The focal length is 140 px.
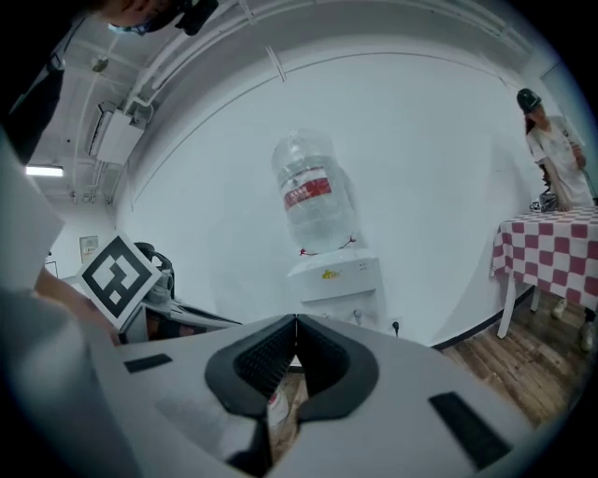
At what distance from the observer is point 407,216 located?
0.553 meters

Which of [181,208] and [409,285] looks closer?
[409,285]

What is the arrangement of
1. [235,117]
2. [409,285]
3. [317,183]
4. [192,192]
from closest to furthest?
[317,183] → [409,285] → [235,117] → [192,192]

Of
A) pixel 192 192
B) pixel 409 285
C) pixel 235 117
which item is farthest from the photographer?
pixel 192 192

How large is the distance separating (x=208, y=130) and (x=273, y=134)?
593 mm

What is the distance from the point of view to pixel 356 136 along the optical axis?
0.571 meters

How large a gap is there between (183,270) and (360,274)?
51.54 inches

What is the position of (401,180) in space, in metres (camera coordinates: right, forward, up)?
(0.471, 0.543, 0.280)

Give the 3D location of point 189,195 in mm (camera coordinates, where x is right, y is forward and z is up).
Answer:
(-831, 881, 343)

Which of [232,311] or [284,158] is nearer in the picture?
[284,158]

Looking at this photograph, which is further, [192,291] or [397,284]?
[192,291]

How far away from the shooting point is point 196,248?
0.905 metres

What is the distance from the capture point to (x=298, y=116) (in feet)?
2.051

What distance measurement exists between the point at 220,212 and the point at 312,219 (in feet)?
2.123

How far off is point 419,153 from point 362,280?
684 mm

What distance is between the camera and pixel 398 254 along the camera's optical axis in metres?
0.583

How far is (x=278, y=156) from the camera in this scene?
471mm

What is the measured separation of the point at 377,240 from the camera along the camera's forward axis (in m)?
0.604

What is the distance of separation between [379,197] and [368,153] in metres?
0.219

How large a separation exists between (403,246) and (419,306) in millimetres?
350

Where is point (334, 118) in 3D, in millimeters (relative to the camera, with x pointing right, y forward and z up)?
(183, 583, 635)

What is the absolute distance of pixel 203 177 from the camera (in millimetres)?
827

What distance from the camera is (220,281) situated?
2.856 feet
